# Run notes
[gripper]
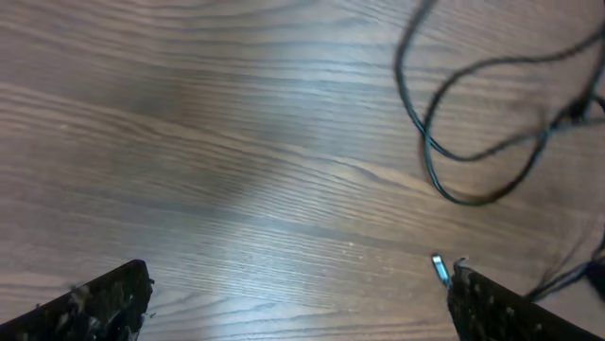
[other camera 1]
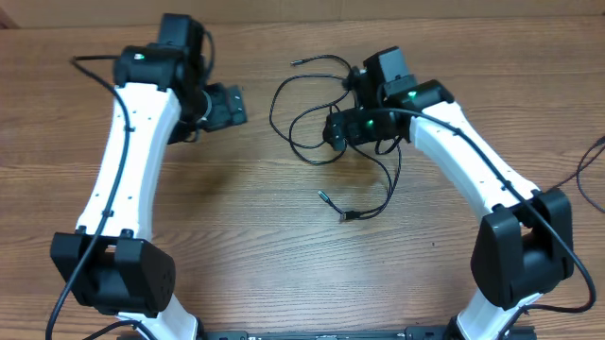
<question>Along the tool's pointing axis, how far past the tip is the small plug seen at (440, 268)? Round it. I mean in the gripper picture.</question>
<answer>7 inches.</answer>
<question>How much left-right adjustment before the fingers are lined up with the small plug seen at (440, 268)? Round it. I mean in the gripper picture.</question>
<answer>Right by 6 inches.</answer>
